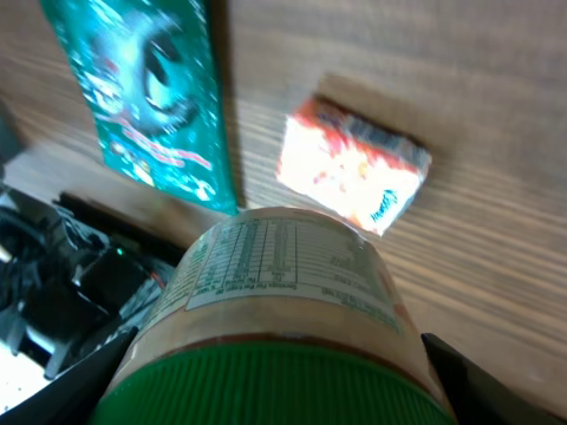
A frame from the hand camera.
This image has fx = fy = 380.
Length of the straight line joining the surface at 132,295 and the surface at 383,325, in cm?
~41.7 centimetres
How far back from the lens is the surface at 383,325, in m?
0.072 metres, roughly.
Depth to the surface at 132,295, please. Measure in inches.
Depth: 17.1 inches.
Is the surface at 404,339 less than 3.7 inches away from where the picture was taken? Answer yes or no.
yes
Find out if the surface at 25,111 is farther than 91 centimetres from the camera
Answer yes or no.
no
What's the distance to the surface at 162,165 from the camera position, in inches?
Somewhere near 12.1 inches.
